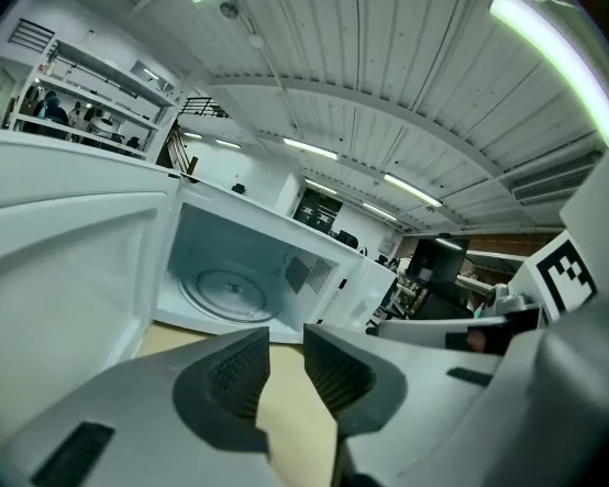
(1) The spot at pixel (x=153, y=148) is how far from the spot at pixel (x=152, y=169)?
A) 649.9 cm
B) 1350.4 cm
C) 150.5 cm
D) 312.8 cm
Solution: D) 312.8 cm
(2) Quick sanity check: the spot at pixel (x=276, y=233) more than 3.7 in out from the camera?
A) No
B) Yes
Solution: B) Yes
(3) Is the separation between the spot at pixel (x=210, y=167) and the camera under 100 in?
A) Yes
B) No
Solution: B) No
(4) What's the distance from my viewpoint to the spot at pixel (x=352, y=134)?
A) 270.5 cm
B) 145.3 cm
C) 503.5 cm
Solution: A) 270.5 cm
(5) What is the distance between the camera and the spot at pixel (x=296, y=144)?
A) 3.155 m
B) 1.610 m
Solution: A) 3.155 m
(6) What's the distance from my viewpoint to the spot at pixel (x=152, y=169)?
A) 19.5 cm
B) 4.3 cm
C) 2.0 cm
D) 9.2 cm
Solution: D) 9.2 cm
